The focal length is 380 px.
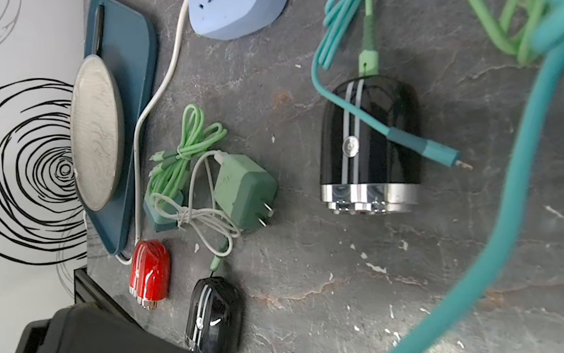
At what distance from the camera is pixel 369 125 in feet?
0.654

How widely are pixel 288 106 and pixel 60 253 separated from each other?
0.607m

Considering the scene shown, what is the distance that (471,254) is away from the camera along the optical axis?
0.657ft

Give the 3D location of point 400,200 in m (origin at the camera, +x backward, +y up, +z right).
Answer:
(-0.198, -0.012, 0.057)

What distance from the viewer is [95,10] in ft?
1.801

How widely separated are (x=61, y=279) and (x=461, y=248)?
72.2 centimetres

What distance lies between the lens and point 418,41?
22.1cm

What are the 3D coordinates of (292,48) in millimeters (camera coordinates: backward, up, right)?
(-286, 85, 5)

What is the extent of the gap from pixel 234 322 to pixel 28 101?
0.559 m

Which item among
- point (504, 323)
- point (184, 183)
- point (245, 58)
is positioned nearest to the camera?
point (504, 323)

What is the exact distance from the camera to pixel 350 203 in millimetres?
210

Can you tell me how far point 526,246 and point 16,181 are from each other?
72.1cm

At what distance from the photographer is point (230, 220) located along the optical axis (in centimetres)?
30.1

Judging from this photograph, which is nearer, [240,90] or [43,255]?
[240,90]

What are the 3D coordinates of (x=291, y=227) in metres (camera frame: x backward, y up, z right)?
(-0.287, -0.037, 0.005)

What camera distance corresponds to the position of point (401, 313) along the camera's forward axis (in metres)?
0.225

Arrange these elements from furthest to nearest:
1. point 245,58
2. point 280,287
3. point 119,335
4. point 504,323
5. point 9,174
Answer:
point 9,174, point 245,58, point 280,287, point 504,323, point 119,335

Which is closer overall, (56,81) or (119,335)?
(119,335)

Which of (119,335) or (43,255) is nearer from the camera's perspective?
(119,335)

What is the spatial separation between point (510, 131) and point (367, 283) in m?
0.108

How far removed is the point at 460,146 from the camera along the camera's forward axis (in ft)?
0.673

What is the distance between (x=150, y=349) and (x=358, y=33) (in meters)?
0.206

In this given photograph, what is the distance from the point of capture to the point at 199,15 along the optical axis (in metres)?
0.318
